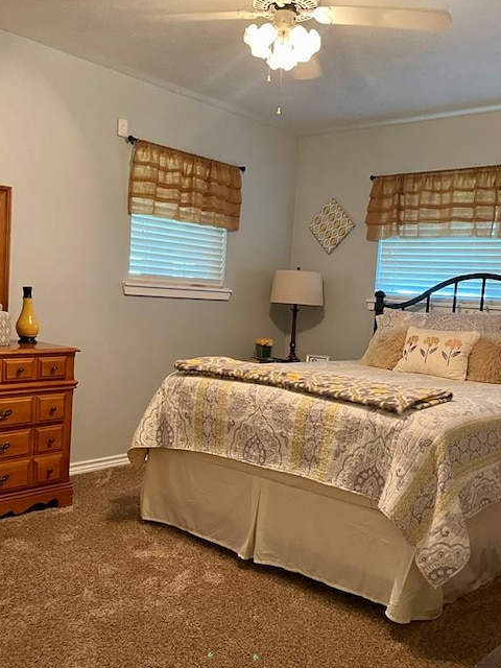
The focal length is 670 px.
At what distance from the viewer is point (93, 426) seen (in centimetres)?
426

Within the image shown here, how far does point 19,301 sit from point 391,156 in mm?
2852

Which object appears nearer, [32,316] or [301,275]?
[32,316]

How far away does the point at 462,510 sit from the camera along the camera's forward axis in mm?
2403

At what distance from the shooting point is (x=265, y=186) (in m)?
5.29

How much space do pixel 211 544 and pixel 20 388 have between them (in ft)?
3.98

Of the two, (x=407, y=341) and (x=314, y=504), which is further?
(x=407, y=341)

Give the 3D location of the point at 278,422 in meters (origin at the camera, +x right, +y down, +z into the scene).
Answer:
(0.12, 0.37, 2.81)

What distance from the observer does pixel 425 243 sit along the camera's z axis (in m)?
4.82

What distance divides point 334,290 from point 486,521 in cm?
287

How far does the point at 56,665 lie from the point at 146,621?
1.23 feet

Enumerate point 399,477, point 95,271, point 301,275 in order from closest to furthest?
point 399,477, point 95,271, point 301,275

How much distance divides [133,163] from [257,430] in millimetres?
2244

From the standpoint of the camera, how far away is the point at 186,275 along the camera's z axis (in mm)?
4808

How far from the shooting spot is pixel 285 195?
547cm

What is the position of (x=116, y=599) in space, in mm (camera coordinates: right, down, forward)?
(-503, 997, 2469)

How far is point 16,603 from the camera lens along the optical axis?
7.86ft

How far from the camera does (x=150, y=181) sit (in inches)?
174

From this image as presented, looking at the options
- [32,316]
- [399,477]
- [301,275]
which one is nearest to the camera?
[399,477]

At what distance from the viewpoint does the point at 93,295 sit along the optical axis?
13.8 ft

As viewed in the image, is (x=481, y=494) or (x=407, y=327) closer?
(x=481, y=494)

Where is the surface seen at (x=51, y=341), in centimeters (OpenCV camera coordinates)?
(-119, 5, 399)

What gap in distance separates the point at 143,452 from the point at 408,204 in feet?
8.96
